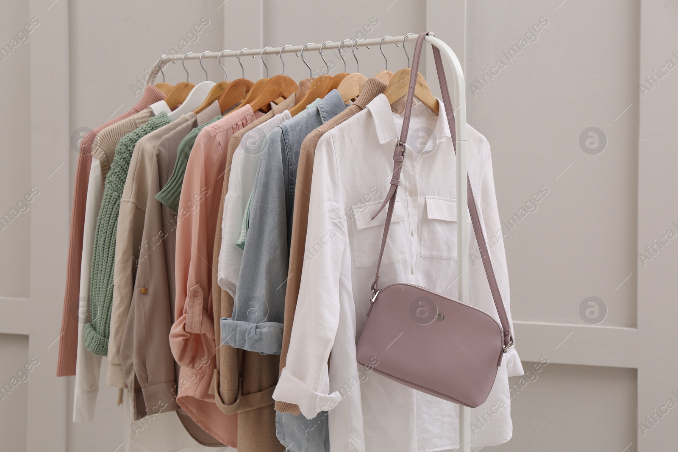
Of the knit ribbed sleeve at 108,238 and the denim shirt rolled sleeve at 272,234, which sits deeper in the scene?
The knit ribbed sleeve

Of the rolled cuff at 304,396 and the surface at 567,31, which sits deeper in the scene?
The surface at 567,31

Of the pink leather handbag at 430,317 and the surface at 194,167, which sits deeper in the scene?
The surface at 194,167

